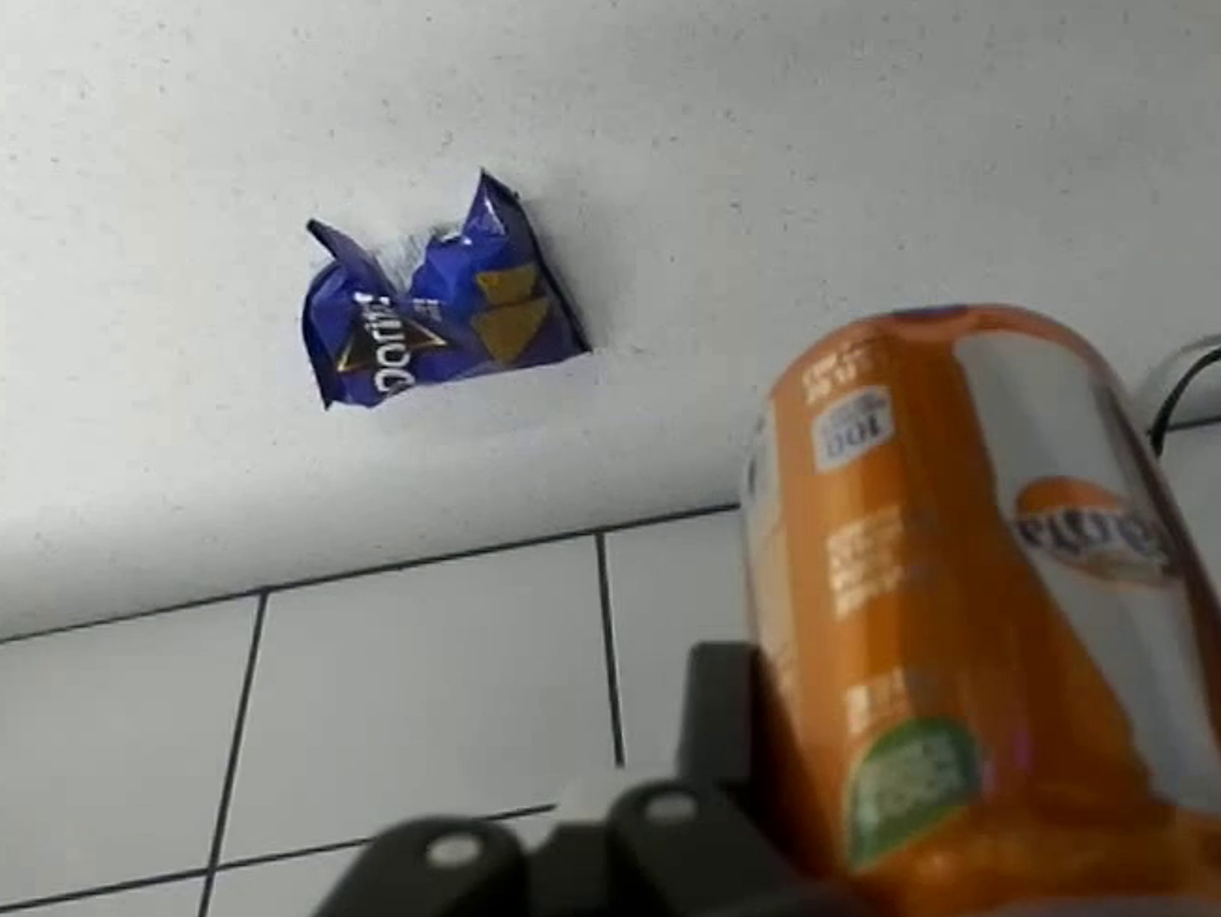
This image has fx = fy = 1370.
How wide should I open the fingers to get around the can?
1.9 inches
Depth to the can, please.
5.3 inches
